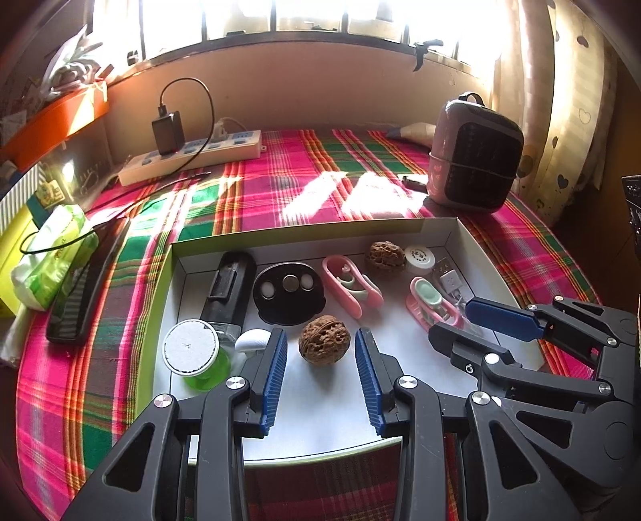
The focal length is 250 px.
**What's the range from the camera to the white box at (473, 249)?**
Depth: 17.7 cm.

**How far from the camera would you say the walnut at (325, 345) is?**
Looks like 12.9 cm.

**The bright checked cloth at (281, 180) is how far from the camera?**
I'd estimate 28.6 cm.

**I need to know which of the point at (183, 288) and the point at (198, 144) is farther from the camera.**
The more distant is the point at (198, 144).

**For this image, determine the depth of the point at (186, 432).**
About 6.2 cm.

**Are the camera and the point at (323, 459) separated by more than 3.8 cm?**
Yes

